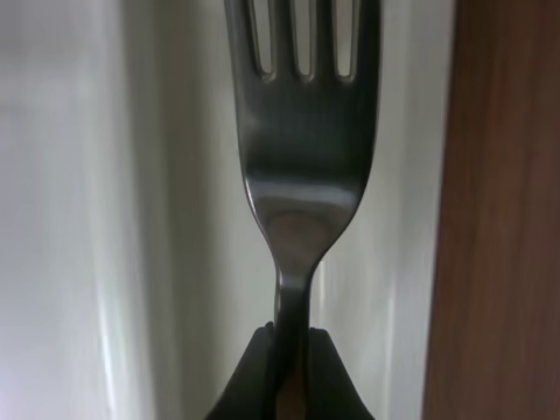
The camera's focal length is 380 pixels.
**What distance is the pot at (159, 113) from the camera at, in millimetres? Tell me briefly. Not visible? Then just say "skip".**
skip

**How far apart, point to point, are the surface at (267, 209) and the surface at (464, 359), in millimetres? Answer in a sentence.**
A string stretched from the surface at (267, 209) to the surface at (464, 359) would measure 235 millimeters.

**Find a metal fork and give the pixel. Not visible? Then just say "skip".**
(303, 139)

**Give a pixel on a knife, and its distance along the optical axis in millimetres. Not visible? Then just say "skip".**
skip

